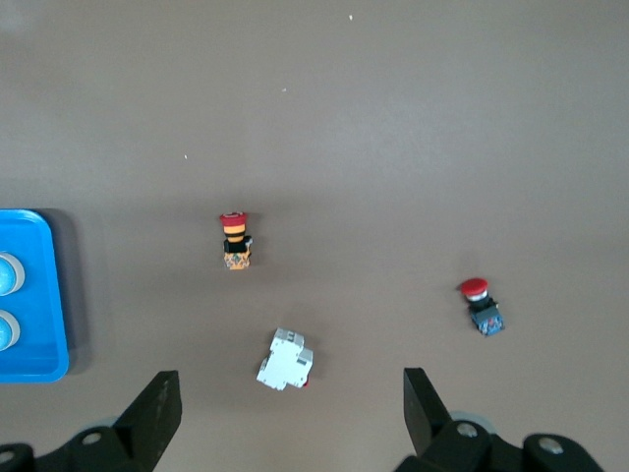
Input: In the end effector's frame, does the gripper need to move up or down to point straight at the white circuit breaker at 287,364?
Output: down
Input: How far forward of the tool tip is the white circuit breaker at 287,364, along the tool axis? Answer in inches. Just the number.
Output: 14.7
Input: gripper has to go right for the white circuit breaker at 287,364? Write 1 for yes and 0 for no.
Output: 0
